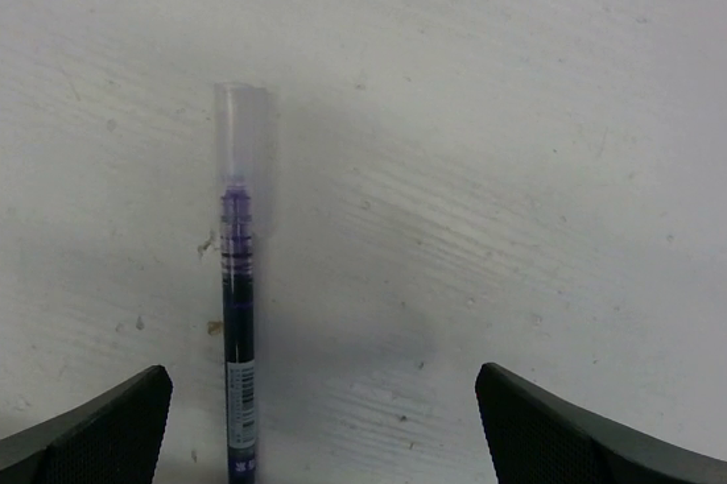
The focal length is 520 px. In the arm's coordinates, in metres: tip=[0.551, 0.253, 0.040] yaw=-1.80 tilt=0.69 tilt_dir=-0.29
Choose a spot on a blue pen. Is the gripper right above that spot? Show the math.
Blue pen: at (240, 103)
Going straight down, the gripper lands at: (320, 340)
Offset right in the image: about -0.023 m
Offset up in the image: about 0.074 m
Image right, in the arm's axes = (cos(yaw), sin(yaw)) = (cos(-1.80), sin(-1.80)) = (-0.227, -0.974)
Image up, in the arm's axes = (-sin(yaw), cos(yaw)) = (0.974, -0.227)
Move = offset right * image right + offset up * image up = -0.023 * (-0.227, -0.974) + 0.074 * (0.974, -0.227) = (0.077, 0.006) m
Target = tip + move = (0.551, 0.253) + (0.077, 0.006) = (0.628, 0.259) m
Distance to move = sqrt(0.077^2 + 0.006^2) = 0.077 m
Lined up (within 0.02 m)? 0.077 >= 0.02, so no
